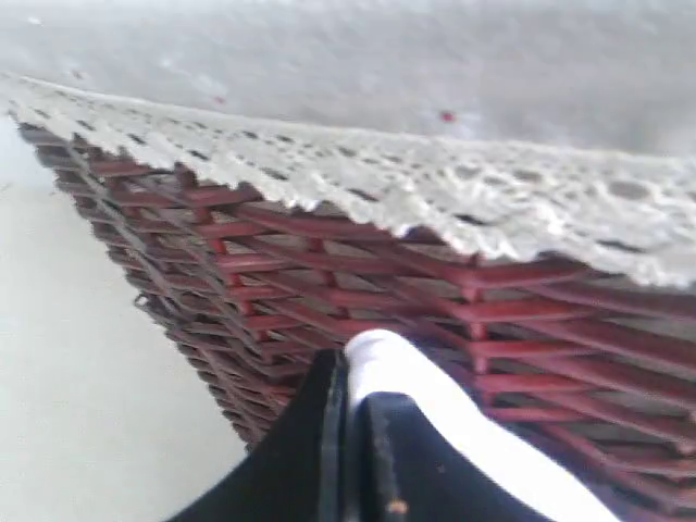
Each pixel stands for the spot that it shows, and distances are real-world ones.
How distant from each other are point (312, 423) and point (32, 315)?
64.4 centimetres

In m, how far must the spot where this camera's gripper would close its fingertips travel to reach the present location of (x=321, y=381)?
0.024

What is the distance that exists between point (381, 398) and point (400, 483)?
0.024m

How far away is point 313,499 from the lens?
0.212 feet

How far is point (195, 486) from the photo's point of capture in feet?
1.377

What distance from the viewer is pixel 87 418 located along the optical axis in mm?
494

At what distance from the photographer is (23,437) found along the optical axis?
493 millimetres

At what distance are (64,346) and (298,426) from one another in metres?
0.572

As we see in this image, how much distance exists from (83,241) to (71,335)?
169 mm

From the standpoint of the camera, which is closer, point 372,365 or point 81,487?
point 372,365

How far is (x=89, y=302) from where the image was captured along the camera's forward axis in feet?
2.014

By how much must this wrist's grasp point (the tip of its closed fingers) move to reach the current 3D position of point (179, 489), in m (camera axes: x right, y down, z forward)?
(-0.131, 0.161, 0.301)

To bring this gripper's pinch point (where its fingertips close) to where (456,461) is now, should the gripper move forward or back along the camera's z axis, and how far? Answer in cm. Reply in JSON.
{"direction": "back", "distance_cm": 4.6}

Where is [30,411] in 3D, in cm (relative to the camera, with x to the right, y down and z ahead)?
(-30.0, 16.3, 51.4)

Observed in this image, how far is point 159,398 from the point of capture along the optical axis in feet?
1.613

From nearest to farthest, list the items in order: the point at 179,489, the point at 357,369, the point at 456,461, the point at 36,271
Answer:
the point at 456,461, the point at 357,369, the point at 179,489, the point at 36,271

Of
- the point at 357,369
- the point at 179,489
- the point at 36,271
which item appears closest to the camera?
the point at 357,369

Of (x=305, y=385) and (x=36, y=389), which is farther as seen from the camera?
(x=36, y=389)

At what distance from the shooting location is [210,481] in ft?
1.380

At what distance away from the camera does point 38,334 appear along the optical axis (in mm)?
593

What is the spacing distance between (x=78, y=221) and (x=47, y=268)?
9.0 centimetres

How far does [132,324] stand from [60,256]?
7.88 inches

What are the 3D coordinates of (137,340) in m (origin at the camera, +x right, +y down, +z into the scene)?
(-0.214, 0.103, 0.552)

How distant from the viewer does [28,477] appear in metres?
0.459

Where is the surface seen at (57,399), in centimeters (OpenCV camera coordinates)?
(-27.6, 15.3, 51.7)
